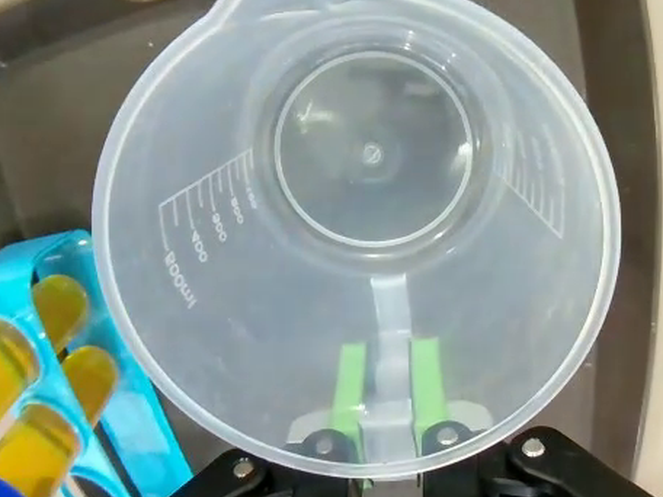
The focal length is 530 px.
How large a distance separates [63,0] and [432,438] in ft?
0.627

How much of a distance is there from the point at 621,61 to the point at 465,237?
8.9cm

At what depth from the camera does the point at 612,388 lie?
22.0cm

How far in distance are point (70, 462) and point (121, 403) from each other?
5.9 centimetres

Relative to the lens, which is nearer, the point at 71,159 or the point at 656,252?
the point at 656,252

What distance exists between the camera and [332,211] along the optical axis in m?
0.186

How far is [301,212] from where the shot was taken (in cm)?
18.6

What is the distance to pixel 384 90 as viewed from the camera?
17.0cm

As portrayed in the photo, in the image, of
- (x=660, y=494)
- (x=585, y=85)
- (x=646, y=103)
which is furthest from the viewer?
(x=660, y=494)

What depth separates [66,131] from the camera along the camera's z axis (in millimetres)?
200

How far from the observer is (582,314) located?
0.291 feet

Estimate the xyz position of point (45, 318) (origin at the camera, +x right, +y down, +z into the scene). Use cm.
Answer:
(-10.6, 2.7, 17.5)

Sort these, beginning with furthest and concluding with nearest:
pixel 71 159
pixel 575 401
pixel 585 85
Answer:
pixel 575 401, pixel 71 159, pixel 585 85

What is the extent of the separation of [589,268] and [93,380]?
191mm

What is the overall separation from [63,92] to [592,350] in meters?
0.262

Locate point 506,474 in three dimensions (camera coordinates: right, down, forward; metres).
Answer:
(0.033, 0.044, 0.091)

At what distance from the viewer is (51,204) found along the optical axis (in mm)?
212

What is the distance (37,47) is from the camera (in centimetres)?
18.7

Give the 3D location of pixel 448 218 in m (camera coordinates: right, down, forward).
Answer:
(0.041, -0.010, 0.181)

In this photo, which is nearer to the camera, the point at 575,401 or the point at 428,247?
the point at 428,247

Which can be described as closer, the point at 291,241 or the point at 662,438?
the point at 291,241

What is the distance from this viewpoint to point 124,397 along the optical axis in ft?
0.769

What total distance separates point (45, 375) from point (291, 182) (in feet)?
0.382
